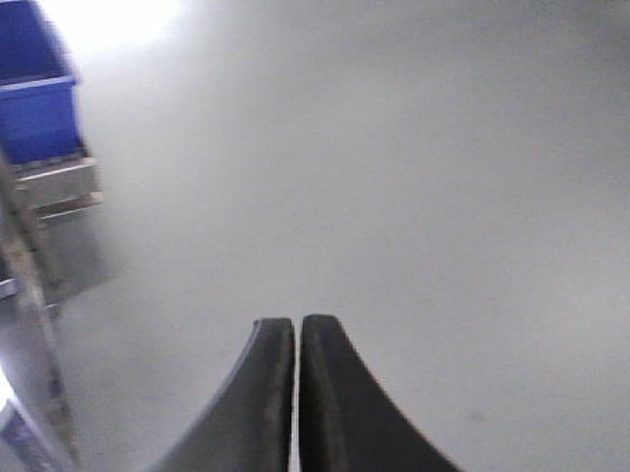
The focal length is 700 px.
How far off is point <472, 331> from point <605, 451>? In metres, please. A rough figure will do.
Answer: 0.3
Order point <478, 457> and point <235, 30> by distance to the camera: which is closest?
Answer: point <478, 457>
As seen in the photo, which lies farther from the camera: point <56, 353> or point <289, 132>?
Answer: point <289, 132>
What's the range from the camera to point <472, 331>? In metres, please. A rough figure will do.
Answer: 1.3
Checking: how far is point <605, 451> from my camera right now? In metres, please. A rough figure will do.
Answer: 1.1
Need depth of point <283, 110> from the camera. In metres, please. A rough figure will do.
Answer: 1.7
